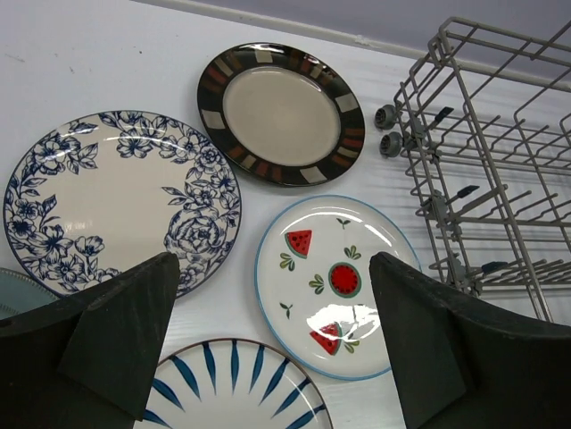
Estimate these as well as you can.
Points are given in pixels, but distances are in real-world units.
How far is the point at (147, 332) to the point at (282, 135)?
They're about 36.7 centimetres apart.
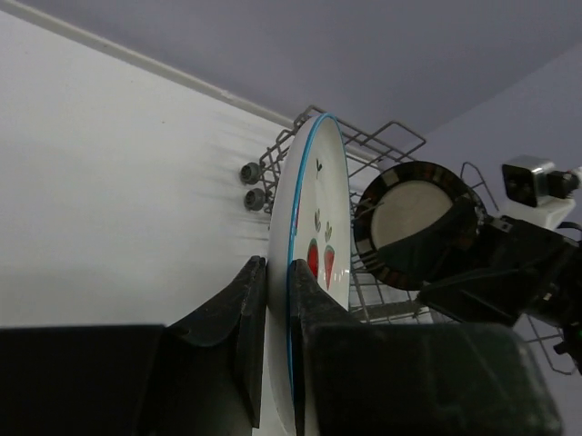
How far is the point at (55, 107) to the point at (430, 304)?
They're about 44.2 centimetres apart.
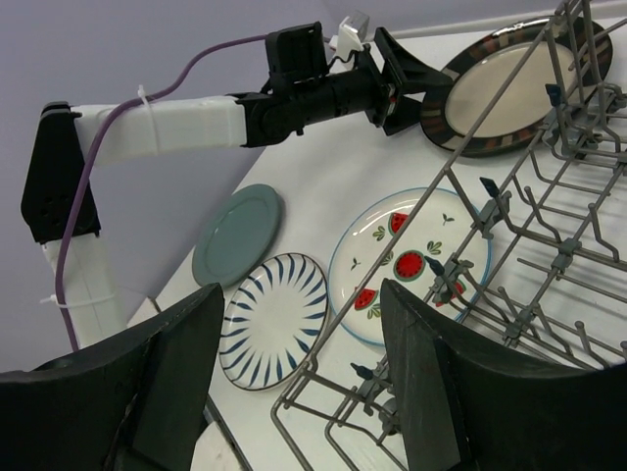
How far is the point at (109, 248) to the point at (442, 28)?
They're about 74.4 centimetres apart.
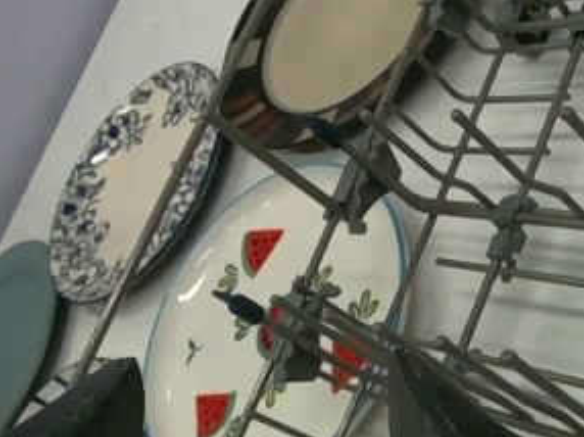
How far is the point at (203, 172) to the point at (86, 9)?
They're about 42.4 centimetres apart.
